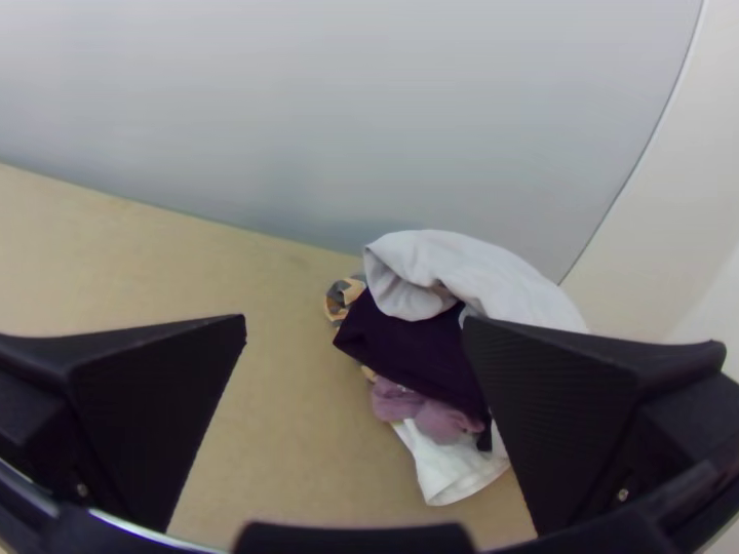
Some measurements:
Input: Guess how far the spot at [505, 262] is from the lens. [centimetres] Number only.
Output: 36.0
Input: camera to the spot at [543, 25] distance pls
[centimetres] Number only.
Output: 37.1
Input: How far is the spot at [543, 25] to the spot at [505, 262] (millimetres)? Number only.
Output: 364
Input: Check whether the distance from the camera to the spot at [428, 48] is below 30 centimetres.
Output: no
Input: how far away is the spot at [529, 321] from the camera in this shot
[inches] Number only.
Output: 10.4
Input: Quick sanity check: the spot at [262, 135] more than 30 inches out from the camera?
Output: no
